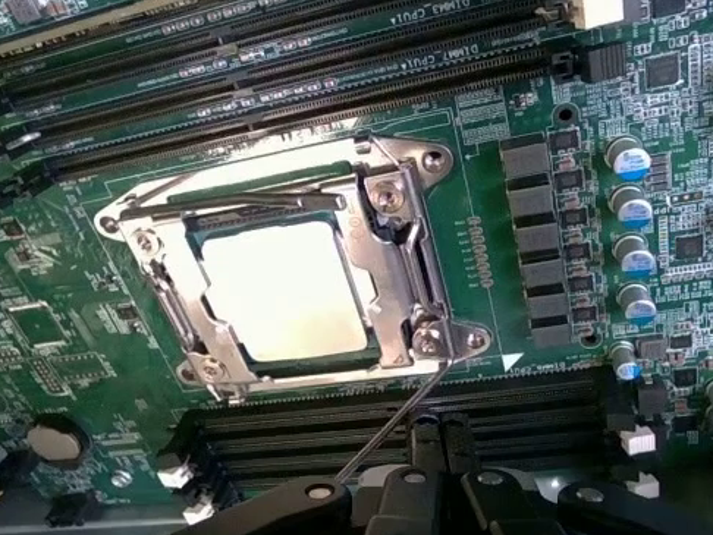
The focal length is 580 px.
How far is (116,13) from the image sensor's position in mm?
136

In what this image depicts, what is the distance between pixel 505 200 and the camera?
0.145m

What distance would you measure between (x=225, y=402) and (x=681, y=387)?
5.75 inches

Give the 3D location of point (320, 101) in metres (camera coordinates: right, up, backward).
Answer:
(-0.008, 0.039, -0.136)

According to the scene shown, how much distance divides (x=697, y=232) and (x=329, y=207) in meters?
0.094

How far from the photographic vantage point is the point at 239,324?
17.1 cm

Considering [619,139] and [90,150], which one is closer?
[619,139]

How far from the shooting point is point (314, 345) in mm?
169

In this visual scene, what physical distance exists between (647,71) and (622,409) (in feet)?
0.288

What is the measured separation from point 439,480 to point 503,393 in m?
0.071

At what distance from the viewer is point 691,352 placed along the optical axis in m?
0.159

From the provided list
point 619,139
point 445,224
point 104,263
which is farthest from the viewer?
point 104,263

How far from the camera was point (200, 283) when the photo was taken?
166 mm

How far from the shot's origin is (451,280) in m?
0.160

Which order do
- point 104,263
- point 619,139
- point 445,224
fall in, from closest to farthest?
point 619,139 → point 445,224 → point 104,263

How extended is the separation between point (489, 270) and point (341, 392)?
2.62 inches

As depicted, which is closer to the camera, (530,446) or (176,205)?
(176,205)

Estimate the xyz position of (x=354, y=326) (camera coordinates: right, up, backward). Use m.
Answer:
(0.000, -0.016, -0.163)

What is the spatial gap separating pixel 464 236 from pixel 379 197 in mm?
26

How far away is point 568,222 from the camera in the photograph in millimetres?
143

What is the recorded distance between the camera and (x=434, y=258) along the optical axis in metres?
0.154

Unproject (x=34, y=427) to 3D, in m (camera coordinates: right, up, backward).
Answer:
(-0.117, -0.058, -0.218)

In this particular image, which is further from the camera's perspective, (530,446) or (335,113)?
(530,446)
